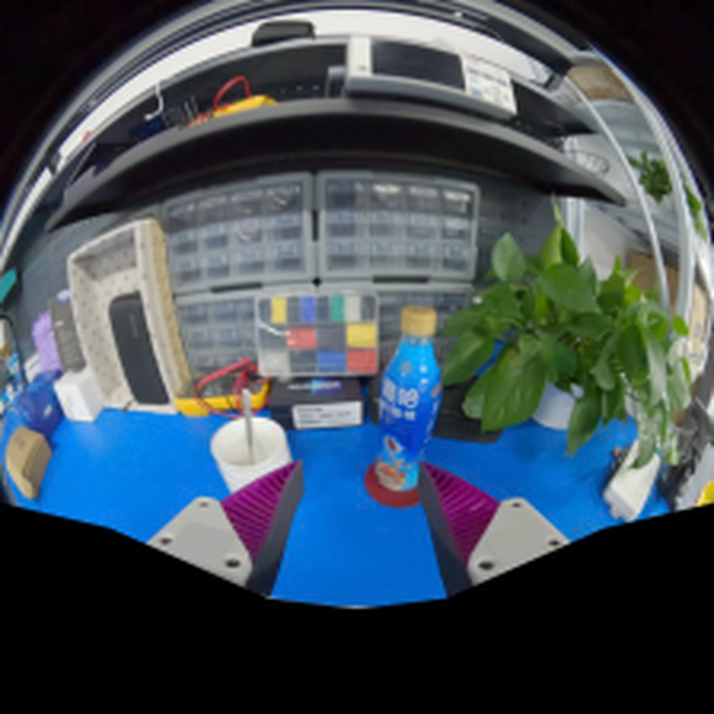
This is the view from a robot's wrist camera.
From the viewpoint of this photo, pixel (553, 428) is 0.389 metres away.
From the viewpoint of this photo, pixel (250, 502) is 0.097 metres away.
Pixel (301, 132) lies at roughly 0.288 metres from the camera.
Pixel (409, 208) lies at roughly 0.407 metres from the camera.
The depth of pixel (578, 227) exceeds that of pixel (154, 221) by 0.240 metres.
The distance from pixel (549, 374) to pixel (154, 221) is 0.596 metres.
